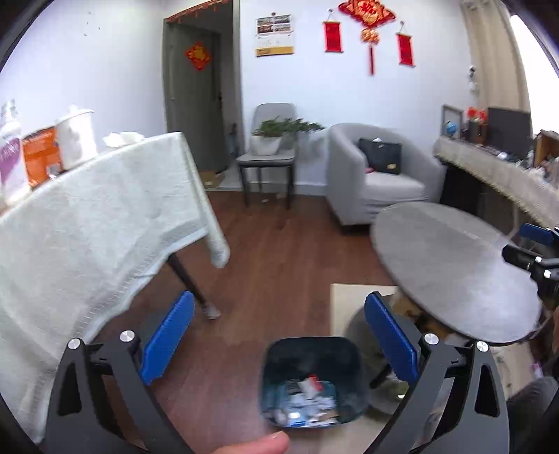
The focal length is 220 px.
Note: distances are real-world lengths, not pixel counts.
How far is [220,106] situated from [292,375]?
113.79 inches

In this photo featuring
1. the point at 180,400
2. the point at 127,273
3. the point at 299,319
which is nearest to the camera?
the point at 127,273

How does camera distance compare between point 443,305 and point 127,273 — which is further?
point 127,273

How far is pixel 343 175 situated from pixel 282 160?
0.428 meters

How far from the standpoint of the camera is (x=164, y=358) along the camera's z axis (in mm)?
74

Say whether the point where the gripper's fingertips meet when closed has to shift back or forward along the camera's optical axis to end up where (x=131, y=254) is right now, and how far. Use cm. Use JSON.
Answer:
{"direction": "forward", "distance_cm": 23.0}

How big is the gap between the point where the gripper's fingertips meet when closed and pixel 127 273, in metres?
0.375

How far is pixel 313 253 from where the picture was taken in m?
1.204

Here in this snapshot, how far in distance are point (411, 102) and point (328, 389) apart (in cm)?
201.2

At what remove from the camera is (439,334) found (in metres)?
0.294

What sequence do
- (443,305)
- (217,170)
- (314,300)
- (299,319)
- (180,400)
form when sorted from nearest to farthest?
(443,305) < (180,400) < (299,319) < (314,300) < (217,170)

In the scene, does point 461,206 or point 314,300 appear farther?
point 461,206

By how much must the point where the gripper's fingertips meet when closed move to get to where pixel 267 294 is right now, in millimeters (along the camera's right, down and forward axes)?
(-49, 255, 825)

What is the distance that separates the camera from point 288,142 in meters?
1.609

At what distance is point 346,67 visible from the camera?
51.06 inches

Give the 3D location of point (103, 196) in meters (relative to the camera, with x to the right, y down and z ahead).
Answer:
(-0.309, -0.062, 0.286)

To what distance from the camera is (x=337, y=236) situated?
1.343 metres

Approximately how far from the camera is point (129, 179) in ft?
1.118

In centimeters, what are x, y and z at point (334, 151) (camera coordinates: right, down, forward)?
(35.5, -50.1, 124.9)

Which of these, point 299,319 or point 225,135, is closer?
point 299,319

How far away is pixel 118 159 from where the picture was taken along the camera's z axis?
30.4cm

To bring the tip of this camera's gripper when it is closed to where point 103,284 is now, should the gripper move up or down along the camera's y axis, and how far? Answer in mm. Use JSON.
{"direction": "down", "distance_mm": 63}

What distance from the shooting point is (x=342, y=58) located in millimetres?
1257

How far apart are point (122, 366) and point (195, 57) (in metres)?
2.823

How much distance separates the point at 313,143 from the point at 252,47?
104.6 centimetres

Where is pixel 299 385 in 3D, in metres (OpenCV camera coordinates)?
(0.070, 0.494, 0.556)

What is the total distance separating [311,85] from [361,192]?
1041mm
